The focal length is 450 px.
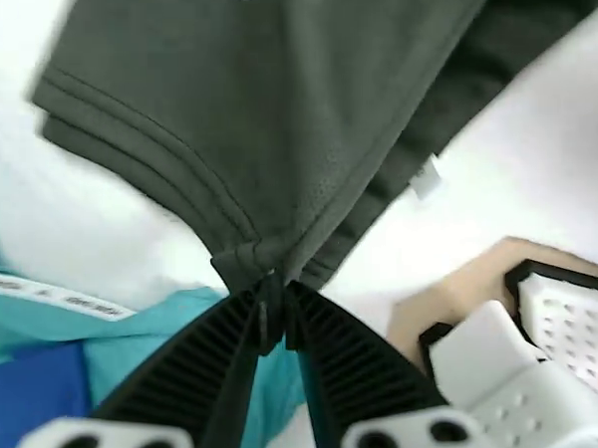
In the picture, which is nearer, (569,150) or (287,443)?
(569,150)

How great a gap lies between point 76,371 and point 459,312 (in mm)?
204

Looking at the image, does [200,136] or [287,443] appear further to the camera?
[287,443]

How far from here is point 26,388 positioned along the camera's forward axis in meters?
0.24

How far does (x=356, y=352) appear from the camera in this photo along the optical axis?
0.10 meters

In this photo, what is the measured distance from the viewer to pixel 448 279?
0.23 meters

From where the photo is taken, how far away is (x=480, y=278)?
22.7cm

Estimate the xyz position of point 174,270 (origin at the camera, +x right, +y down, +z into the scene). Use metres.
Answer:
(-0.062, 0.023, 0.228)

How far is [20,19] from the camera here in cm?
18.5

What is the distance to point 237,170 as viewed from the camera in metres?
0.20

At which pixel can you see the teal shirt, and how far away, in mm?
(98,336), 237 mm

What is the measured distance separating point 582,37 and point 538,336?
13.4 centimetres

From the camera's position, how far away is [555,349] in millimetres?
220

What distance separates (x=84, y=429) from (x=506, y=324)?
0.547ft

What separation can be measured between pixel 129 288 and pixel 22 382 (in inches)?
3.03

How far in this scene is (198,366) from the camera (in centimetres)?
9.4

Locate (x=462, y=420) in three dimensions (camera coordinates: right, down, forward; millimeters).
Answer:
(28, 33, 78)

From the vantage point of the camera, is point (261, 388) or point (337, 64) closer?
point (337, 64)
